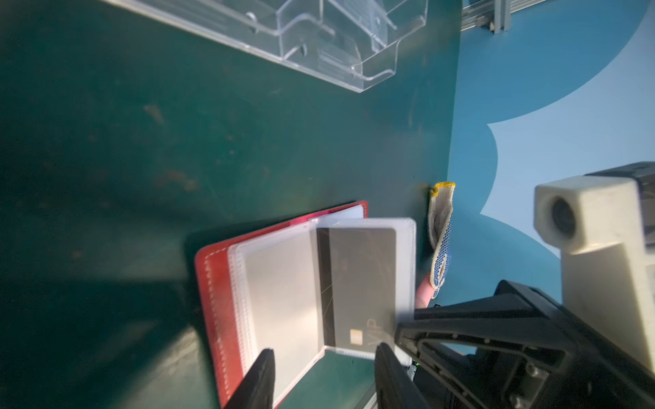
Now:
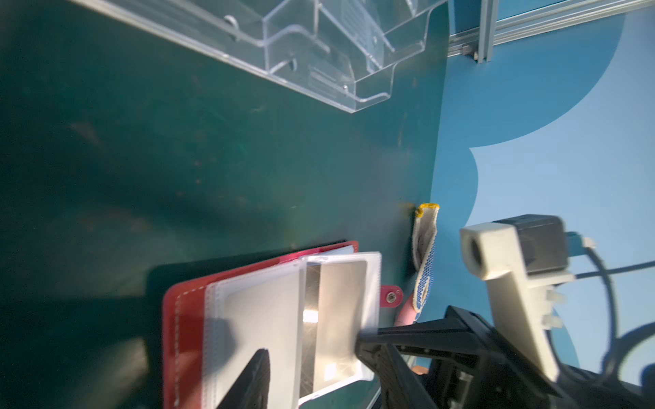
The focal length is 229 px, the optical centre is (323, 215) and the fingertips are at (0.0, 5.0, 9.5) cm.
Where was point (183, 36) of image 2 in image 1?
[214, 32]
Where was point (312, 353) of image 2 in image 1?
[331, 311]
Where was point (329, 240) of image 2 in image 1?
[340, 202]
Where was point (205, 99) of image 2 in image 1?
[234, 84]
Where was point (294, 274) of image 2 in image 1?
[304, 236]
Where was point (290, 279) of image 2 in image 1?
[302, 241]
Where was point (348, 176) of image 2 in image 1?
[360, 152]
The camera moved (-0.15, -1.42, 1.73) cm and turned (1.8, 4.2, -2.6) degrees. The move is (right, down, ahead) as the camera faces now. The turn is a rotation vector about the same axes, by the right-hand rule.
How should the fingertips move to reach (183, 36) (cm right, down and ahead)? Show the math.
Match in image 1: (214, 32)
Lens distortion: small
Corrected for the turn = (214, 32) rotated by (-1.8, -4.2, 2.6) degrees = (204, 32)
Shift in x = 204 − 183 = 21 px
Pixels from centre = 204 − 323 = -119 px
Depth = (focal length × move right − pixels from centre × move ahead) ÷ shift = (229 × (-0.15) − (-119) × 1.73) ÷ 21 = (-34.35 − (-205.87)) ÷ 21 = 171.52 ÷ 21 = 8.2 cm
Right of the camera ≈ -5.0 cm
Down from the camera ≈ -6.0 cm
From the fingertips = (right, down, depth) − fingertips = (-5.0, -6.0, 8.2) − (0.0, 5.0, 9.5) = (-5.0, -11.0, -1.3) cm
If I closed now, would that point be between the fingertips? no
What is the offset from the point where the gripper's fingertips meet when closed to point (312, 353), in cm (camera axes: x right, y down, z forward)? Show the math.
Match in image 1: (331, 311)
Lens distortion: small
Corrected for the turn = (331, 311) rotated by (-1.8, -4.2, 2.6) degrees = (310, 320)
Shift in y = 320 − 353 = -33 px
Pixels from centre = 320 − 215 = 105 px
Depth = (focal length × move down − pixels from centre × move ahead) ÷ shift = (229 × (-1.42) − 105 × 1.73) ÷ (-33) = (-325.18 − 181.65) ÷ (-33) = -506.83 ÷ (-33) = 15.4 cm
Right of the camera ≈ -0.7 cm
Down from the camera ≈ 8.7 cm
From the fingertips = (right, down, depth) − fingertips = (-0.7, 8.7, 15.4) − (0.0, 5.0, 9.5) = (-0.7, 3.7, 5.9) cm
If I closed now, would that point be between the fingertips? no
